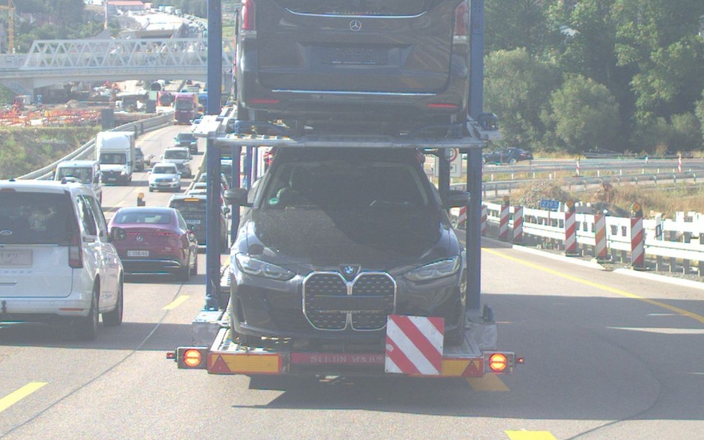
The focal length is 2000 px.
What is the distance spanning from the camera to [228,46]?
1816 centimetres

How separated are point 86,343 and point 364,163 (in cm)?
620

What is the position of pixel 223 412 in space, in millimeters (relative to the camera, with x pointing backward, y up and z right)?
(-14444, -1384, -934)

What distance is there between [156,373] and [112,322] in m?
4.77

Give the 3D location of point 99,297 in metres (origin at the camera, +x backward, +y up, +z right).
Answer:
(-21.74, -0.84, -2.75)

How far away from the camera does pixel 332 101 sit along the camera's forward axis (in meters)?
15.3

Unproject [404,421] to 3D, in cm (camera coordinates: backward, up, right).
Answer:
(-1405, -141, 38)

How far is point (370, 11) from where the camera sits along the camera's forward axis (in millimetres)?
15187

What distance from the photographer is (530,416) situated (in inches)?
561

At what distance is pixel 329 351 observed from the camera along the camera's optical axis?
16.2m

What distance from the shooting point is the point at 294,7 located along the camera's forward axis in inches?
600

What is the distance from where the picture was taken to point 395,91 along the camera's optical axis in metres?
15.3

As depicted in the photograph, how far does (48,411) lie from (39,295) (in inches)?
287

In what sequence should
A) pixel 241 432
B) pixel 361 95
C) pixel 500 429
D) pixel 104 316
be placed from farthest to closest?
pixel 104 316 → pixel 361 95 → pixel 500 429 → pixel 241 432

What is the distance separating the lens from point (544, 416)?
14.2m

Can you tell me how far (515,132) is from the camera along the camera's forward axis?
52.0ft

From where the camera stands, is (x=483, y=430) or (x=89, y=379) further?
(x=89, y=379)

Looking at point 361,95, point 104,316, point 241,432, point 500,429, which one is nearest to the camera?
point 241,432

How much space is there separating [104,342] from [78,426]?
8.34m

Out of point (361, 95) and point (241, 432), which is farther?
point (361, 95)

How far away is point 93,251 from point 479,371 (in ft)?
26.1

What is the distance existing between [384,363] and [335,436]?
189 centimetres

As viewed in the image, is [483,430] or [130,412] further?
[130,412]
